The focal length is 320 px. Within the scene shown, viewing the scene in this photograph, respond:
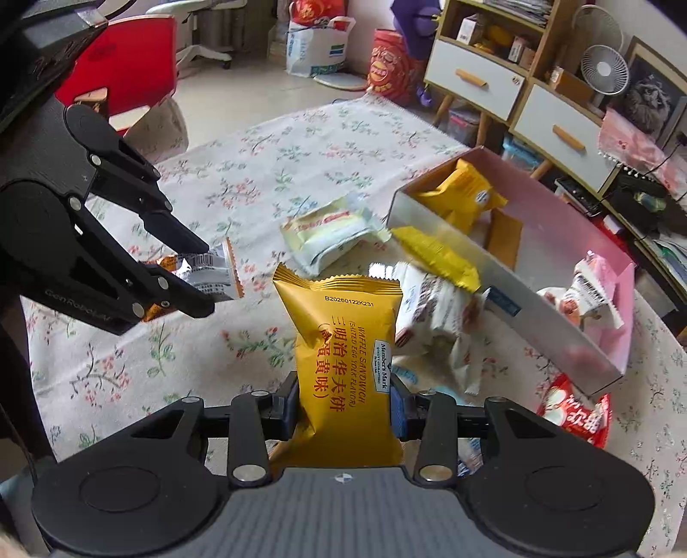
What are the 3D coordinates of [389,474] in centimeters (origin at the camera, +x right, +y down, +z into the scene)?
(0.9, 3.4, 5.7)

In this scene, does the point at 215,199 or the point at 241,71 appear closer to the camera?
the point at 215,199

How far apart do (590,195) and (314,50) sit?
137.2 cm

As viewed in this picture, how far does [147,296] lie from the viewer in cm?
12.5

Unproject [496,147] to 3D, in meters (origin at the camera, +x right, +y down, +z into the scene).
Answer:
(0.588, -0.607, 1.036)

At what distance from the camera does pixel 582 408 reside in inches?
6.93

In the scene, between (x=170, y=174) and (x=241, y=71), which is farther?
(x=241, y=71)

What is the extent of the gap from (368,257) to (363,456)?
0.620 feet

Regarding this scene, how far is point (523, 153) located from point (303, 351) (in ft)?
3.807

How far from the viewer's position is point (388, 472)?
0.188ft

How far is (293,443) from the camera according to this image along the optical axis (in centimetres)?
10.0

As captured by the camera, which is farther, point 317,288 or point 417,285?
point 417,285

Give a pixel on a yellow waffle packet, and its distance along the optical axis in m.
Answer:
(347, 360), 0.115 m

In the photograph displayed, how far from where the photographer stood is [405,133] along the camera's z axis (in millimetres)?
414

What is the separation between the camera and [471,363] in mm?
184

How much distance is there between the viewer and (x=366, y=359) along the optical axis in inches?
4.59

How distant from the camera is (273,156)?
338mm

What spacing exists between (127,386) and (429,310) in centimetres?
20.5
